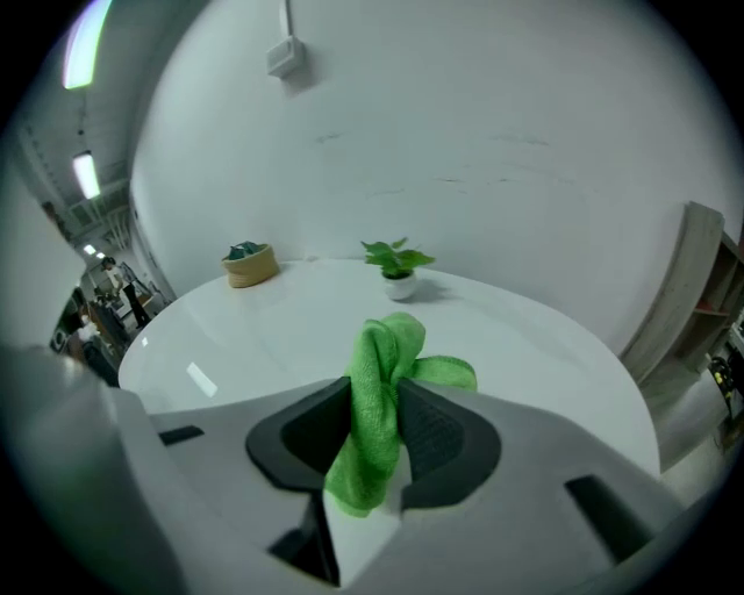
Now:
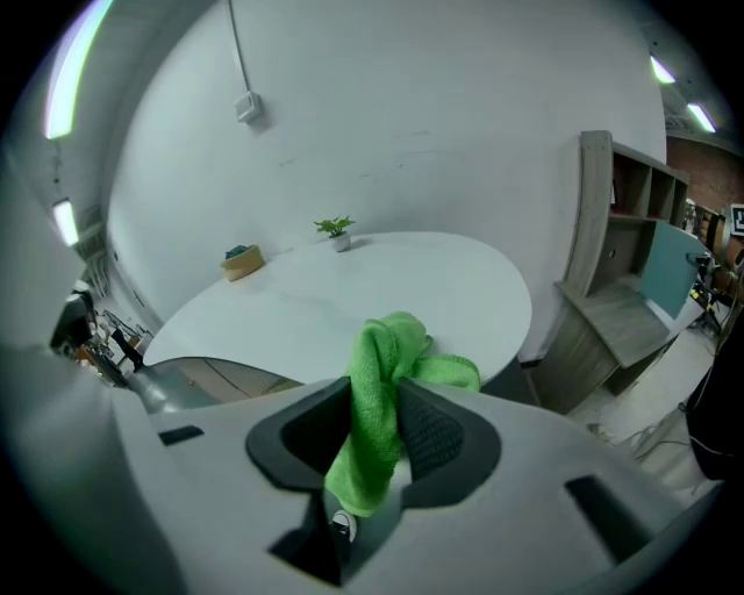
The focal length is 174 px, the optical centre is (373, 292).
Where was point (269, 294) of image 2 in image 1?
[270, 365]
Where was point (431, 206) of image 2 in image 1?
[528, 249]
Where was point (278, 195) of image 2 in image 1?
[310, 183]
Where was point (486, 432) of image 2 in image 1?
on the gripper
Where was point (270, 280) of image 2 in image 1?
[277, 320]
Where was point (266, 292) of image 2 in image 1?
[267, 355]
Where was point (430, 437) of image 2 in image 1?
on the gripper
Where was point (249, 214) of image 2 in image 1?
[268, 201]
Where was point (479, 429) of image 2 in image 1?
on the gripper
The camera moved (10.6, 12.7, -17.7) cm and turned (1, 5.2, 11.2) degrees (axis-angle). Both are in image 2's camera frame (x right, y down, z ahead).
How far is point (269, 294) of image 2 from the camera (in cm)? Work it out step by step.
Match in image 1: (270, 365)
Lens distortion: too large to triangulate
Depth: about 37.4 cm
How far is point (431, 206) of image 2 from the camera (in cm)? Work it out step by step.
Match in image 1: (528, 249)
Lens distortion: too large to triangulate
Depth: about 52.3 cm
